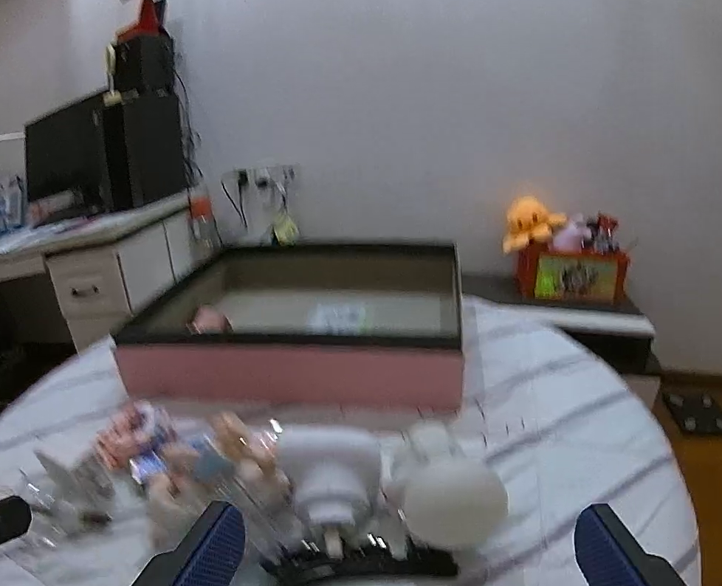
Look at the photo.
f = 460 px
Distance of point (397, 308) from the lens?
45.4 cm.

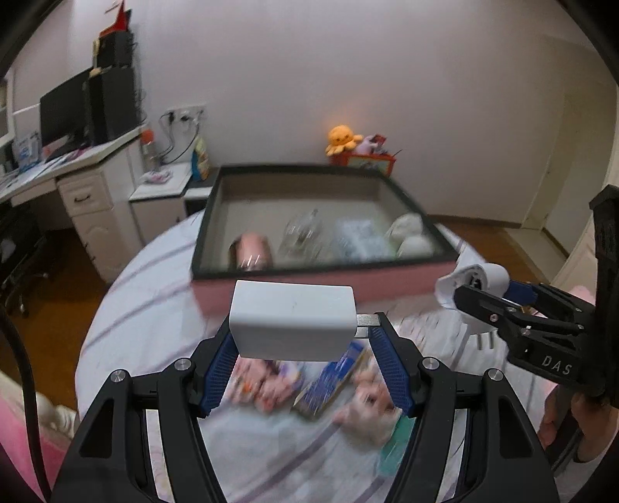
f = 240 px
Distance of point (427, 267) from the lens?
22.2 cm.

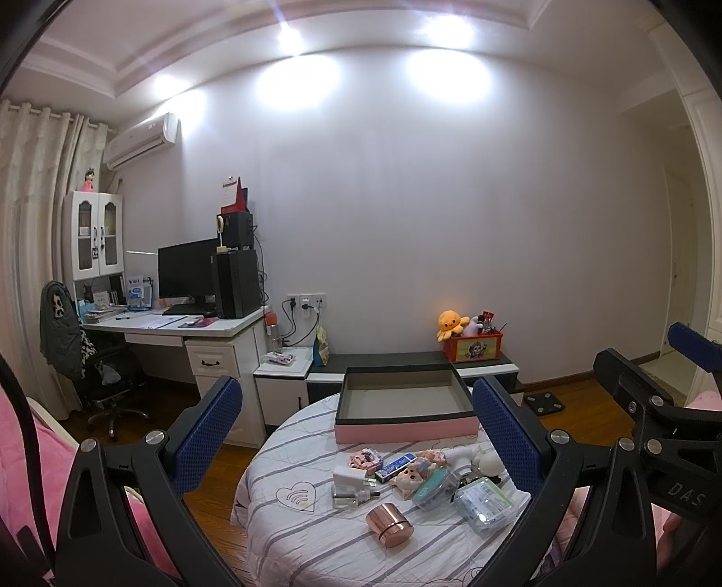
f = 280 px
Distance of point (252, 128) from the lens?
151.1 cm.

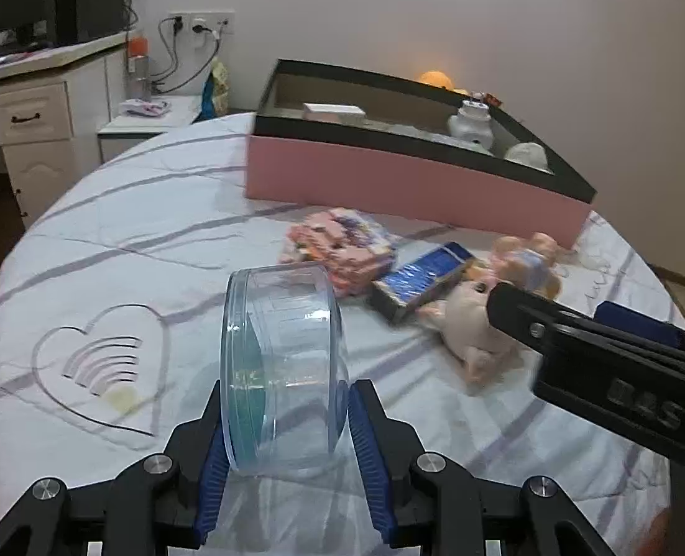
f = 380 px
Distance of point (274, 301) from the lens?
10.7 cm.

